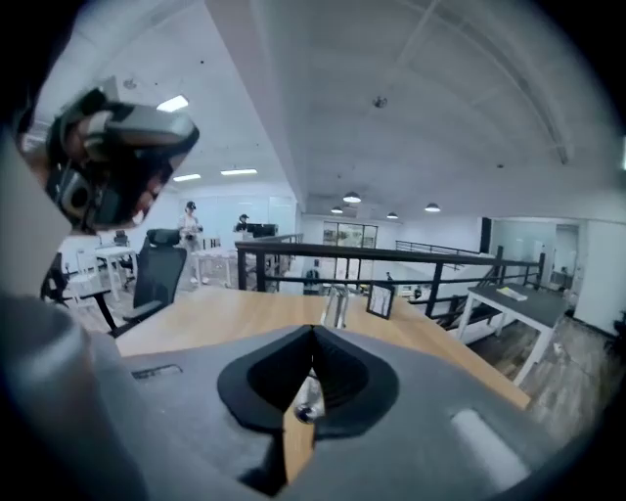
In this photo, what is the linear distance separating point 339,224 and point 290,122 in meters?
6.028

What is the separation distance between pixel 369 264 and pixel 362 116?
7.108 metres

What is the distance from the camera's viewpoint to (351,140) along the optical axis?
3167 millimetres

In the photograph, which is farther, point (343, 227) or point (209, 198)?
point (343, 227)

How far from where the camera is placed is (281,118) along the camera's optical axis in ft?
3.598

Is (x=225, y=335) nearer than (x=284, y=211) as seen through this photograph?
Yes

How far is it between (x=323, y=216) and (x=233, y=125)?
5.312 m

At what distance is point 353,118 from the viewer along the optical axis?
2.418 metres

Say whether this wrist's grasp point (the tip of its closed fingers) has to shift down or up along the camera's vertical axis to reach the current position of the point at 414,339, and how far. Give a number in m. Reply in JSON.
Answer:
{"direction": "down", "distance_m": 0.263}

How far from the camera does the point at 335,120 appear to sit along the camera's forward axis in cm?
254.6

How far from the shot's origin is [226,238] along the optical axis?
221.3 centimetres

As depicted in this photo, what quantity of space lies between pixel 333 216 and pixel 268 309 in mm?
6976

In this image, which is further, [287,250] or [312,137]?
[312,137]

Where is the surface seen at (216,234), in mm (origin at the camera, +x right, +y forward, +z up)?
(-3693, 4960, 642)

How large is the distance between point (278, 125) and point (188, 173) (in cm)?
607.8

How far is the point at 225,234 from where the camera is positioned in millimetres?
2223

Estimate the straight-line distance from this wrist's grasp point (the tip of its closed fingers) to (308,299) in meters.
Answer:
0.665

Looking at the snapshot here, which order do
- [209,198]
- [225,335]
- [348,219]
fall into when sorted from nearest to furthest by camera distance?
[225,335], [209,198], [348,219]

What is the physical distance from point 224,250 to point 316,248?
1675mm

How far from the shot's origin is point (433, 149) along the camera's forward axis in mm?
2703

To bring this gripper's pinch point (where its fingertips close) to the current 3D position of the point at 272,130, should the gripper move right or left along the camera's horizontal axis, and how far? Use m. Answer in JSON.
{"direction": "left", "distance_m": 0.436}

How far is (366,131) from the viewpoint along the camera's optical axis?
275.5 cm

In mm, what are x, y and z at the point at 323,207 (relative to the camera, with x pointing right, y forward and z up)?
(439, 7030, 2126)

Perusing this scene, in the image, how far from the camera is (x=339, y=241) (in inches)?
290.19

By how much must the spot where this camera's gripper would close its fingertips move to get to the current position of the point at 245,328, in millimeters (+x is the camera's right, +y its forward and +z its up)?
(-236, 356, -221)

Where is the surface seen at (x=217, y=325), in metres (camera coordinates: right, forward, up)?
(-0.352, 0.448, -0.270)

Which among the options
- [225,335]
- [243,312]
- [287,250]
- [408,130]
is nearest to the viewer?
[225,335]
